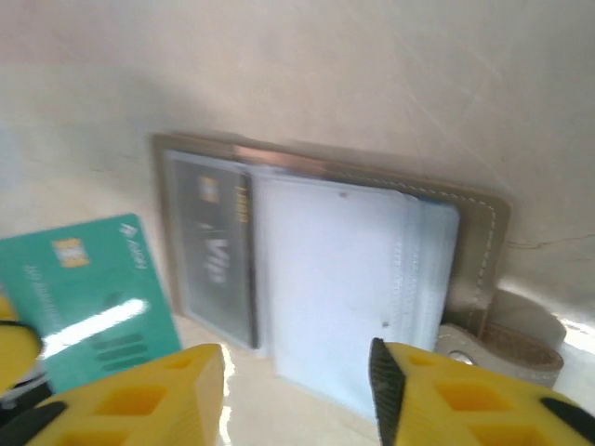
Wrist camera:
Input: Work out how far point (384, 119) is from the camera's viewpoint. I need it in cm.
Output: ~11.4 cm
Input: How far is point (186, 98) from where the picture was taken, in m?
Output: ~0.168 m
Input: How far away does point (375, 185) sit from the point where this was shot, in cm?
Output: ~12.3 cm
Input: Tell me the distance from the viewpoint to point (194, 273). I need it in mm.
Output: ~193 mm
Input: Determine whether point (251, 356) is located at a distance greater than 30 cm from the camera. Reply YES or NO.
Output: NO
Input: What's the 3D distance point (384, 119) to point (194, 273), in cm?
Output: ~12.7 cm
